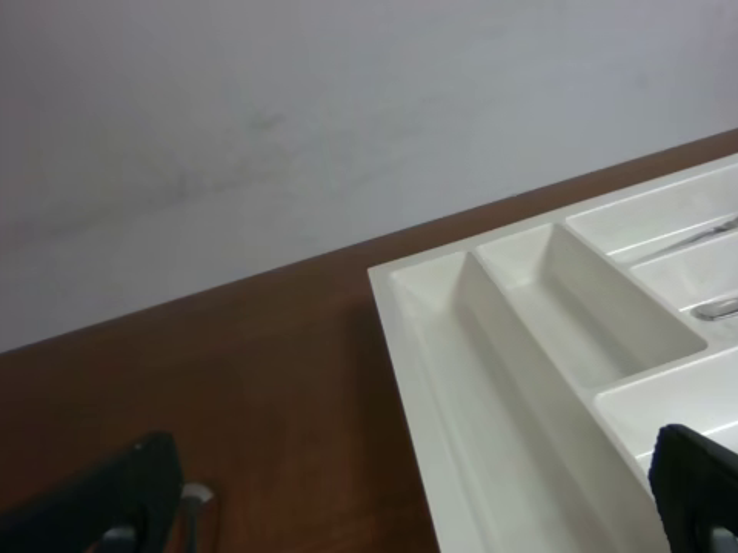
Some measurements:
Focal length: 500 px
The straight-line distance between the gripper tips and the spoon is 13.8 inches.
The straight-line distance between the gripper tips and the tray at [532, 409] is 9.6 inches.
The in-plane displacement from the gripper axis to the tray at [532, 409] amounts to 2.9 inches right and 5.7 inches down.
